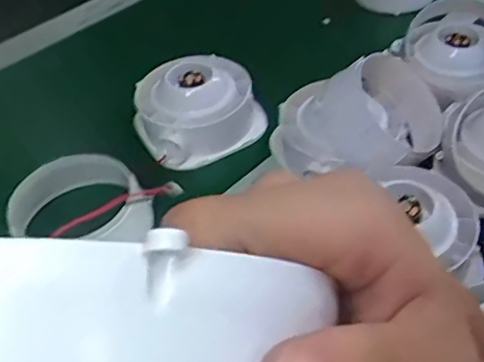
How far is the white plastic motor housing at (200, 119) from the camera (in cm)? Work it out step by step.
Opposite edges: (135, 130), (252, 82)
Real span: about 14.4 cm
Span in pixels = sqrt((252 - 135)^2 + (130 - 82)^2) = 126 px
Focal length: about 550 px
Distance = focal length * real span / span in pixels = 550 * 14.4 / 126 = 62.9 cm
